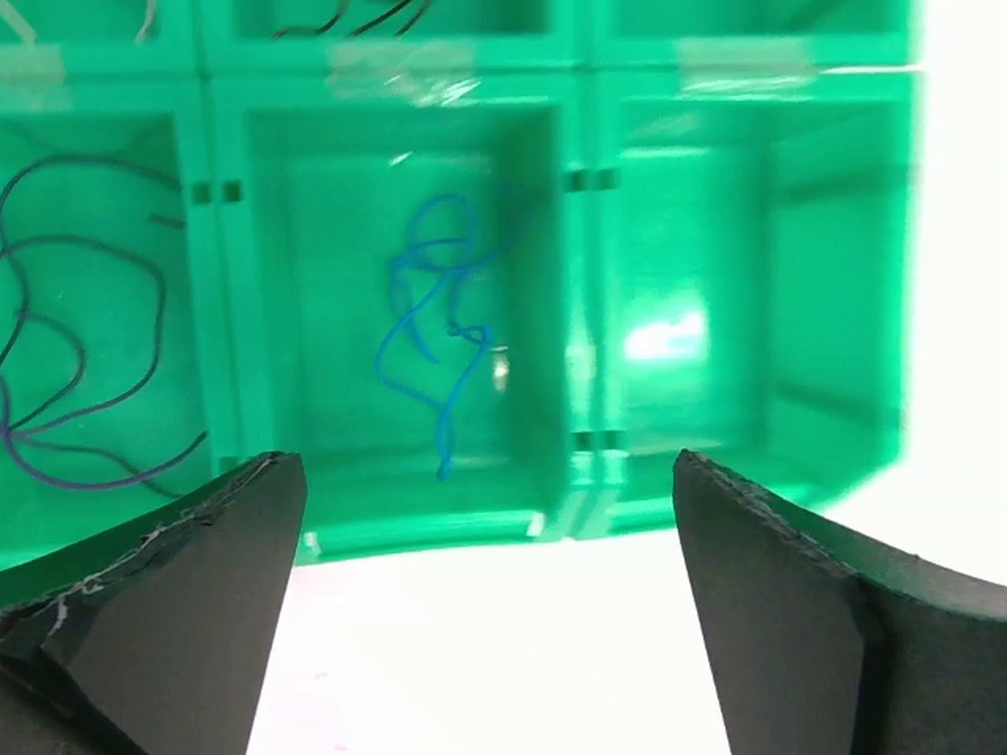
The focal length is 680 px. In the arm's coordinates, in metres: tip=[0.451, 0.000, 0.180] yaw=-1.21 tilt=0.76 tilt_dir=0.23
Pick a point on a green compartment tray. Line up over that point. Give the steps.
Green compartment tray: at (751, 213)
Where the gripper would land: (446, 383)
Error right in the image ≈ 0.143 m
Error up in the image ≈ 0.079 m
Image right, in the arm's axes = (cos(yaw), sin(yaw)) = (cos(-1.21), sin(-1.21)) = (0.353, -0.936)
Image up, in the arm's axes = (-sin(yaw), cos(yaw)) = (0.936, 0.353)
Move = error right * image right + error up * image up = 0.143 * (0.353, -0.936) + 0.079 * (0.936, 0.353) = (0.124, -0.106) m
Goal = tip + move = (0.451, 0.000) + (0.124, -0.106) = (0.575, -0.106) m
Length of the move = sqrt(0.124^2 + (-0.106)^2) = 0.163 m
Lined up before moving (within 0.02 m)? 0.163 >= 0.02, so no
